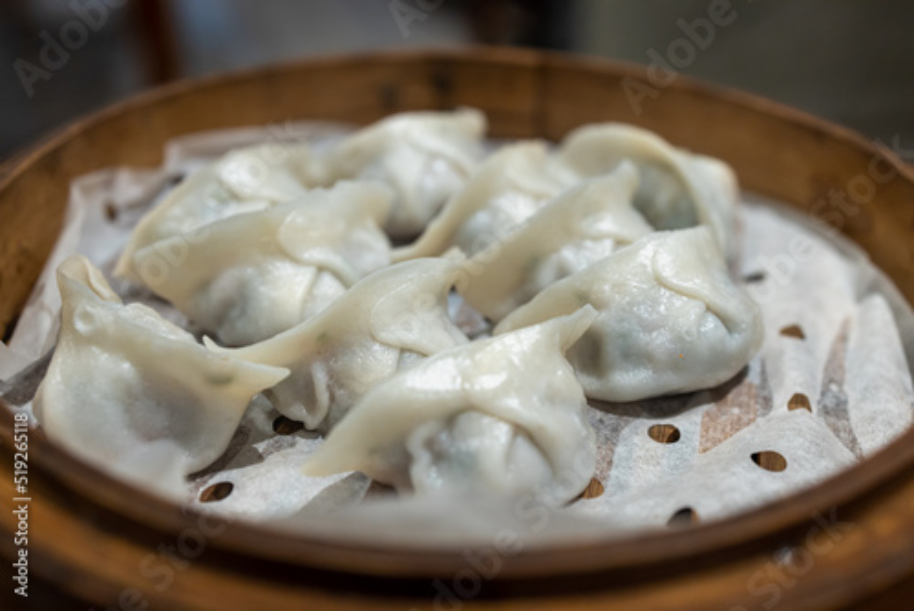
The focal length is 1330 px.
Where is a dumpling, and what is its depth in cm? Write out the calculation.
Location: (478, 419)
Endpoints: (306, 463), (584, 397)
Size in the image = √((584 - 306)² + (463 - 397)²) = 286 px
Physical size ≈ 6.8 cm
Depth = focal length × physical size / size in the image = 1330 × 6.8 / 286 = 31.6 cm
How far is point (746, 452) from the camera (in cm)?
33.2
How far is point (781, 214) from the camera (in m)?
0.451
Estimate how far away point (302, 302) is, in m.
0.368
